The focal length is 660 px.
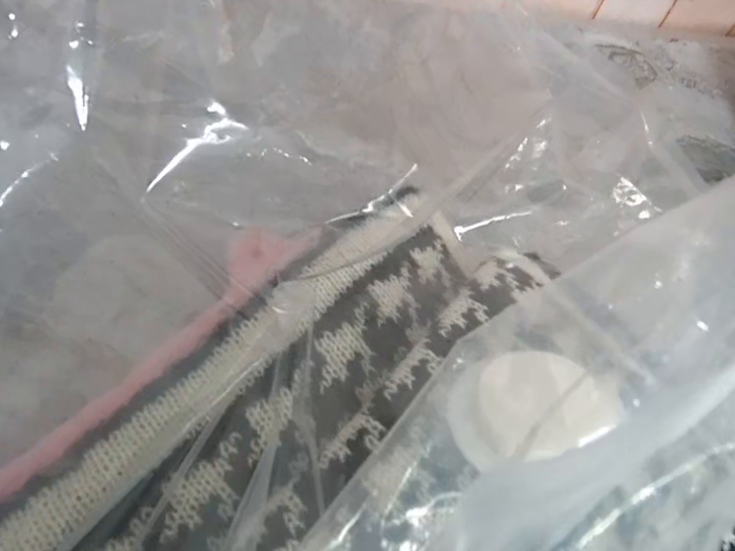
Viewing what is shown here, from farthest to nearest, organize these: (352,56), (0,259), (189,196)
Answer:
1. (352,56)
2. (189,196)
3. (0,259)

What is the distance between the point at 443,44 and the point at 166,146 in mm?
171

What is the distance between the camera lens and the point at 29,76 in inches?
12.88

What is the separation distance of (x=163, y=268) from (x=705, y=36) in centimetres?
43.9

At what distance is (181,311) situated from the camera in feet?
0.966

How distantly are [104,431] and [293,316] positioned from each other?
6.6cm

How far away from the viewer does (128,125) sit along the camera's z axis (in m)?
0.326

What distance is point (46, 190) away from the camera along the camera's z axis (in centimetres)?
30.6

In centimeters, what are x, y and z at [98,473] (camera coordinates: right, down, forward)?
(-7.6, 5.3, 20.9)

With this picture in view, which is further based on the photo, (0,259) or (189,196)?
(189,196)

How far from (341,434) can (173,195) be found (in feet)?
0.483

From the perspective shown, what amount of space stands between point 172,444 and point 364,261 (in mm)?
87

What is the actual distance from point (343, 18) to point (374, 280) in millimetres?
196

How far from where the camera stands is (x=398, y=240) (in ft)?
0.856

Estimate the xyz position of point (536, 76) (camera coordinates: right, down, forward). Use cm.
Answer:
(10.6, -11.6, 39.6)

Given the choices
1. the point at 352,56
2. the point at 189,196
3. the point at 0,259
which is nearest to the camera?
the point at 0,259

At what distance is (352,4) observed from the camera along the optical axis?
0.390 m

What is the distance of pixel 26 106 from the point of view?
0.321m

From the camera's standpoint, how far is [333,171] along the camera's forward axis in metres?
0.337

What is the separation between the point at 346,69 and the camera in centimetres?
36.8

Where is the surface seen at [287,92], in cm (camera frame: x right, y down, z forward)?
(-4.0, -9.1, 35.3)
